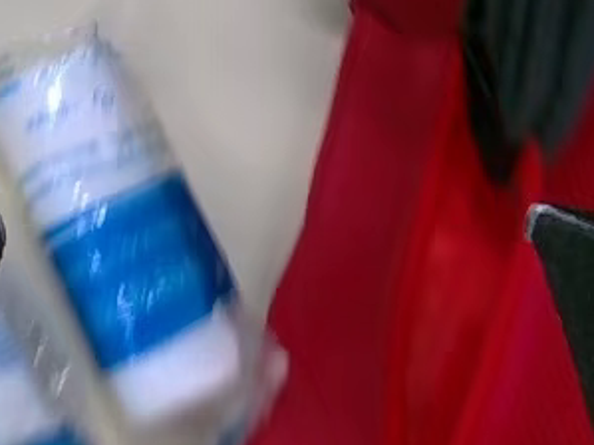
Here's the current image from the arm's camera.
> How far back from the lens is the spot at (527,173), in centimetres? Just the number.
20.0
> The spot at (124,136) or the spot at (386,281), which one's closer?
spot at (124,136)
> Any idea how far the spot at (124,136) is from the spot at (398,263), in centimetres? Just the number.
7.5
